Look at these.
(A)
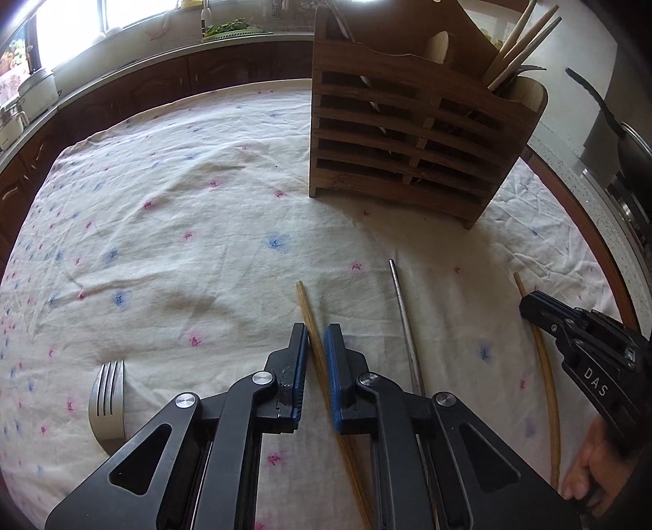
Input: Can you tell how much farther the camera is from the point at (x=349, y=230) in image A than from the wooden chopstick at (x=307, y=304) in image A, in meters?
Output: 0.031 m.
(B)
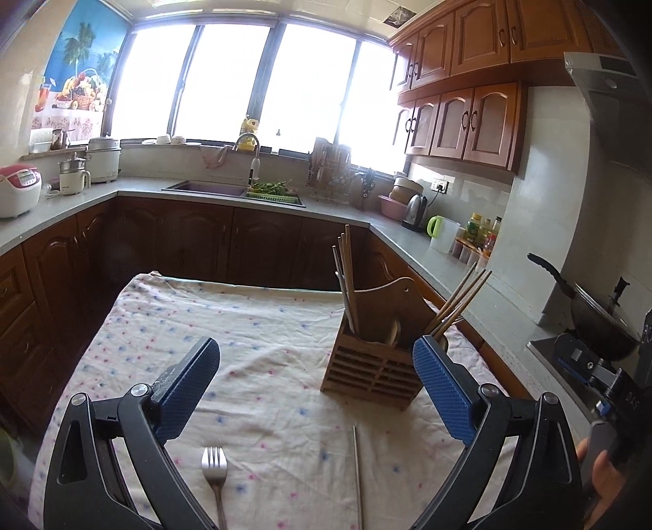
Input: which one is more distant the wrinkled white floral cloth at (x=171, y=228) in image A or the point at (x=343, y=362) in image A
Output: The wrinkled white floral cloth at (x=171, y=228) in image A.
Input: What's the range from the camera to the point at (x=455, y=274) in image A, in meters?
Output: 0.154 m.
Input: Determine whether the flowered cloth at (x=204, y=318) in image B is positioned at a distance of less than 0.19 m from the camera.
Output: No.
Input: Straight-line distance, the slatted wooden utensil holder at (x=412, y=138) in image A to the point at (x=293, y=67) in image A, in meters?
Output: 1.050 m.
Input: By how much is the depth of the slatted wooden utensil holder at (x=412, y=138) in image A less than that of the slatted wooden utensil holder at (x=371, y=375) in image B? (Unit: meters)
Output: 0.183 m.
